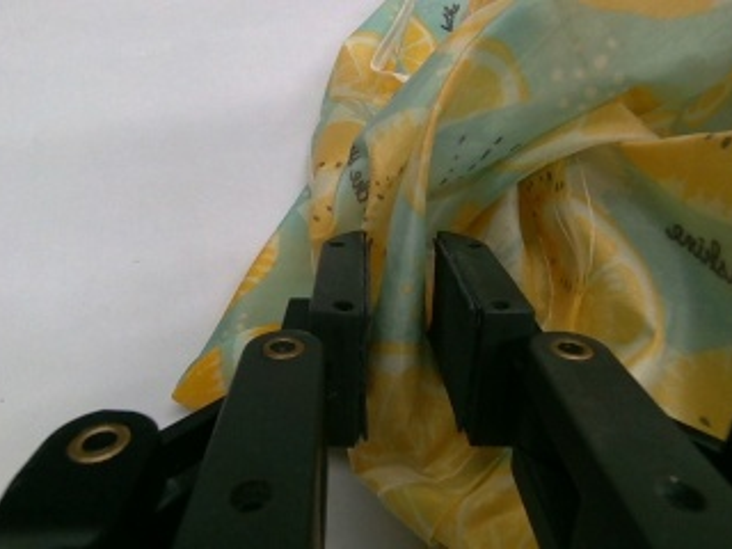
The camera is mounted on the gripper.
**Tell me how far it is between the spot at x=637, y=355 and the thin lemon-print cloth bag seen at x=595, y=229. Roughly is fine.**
3 cm.

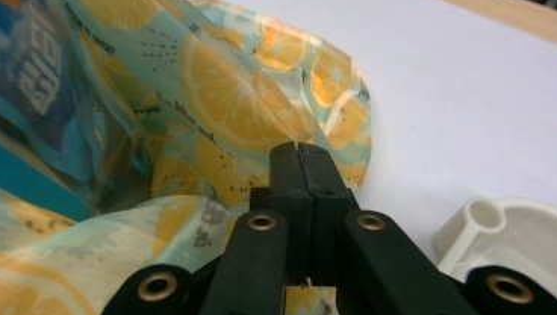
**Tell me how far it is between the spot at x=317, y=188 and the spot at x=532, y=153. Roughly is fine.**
19 cm.

